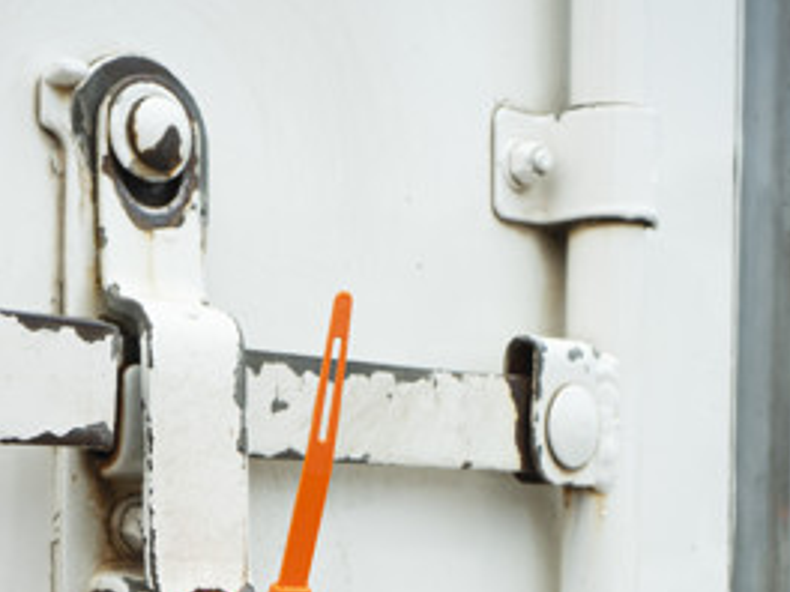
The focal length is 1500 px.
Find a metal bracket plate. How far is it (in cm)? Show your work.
Location: (576, 165)
Edge pixels: (492, 165), (656, 165)
Apparent span = 656 − 492 = 164 px
Physical span ≈ 7.3 cm
Distance = focal length × physical span ÷ apparent span = 1500 × 7.3 ÷ 164 = 66.8 cm
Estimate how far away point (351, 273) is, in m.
0.623
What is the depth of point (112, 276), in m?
0.538
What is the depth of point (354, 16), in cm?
62.4
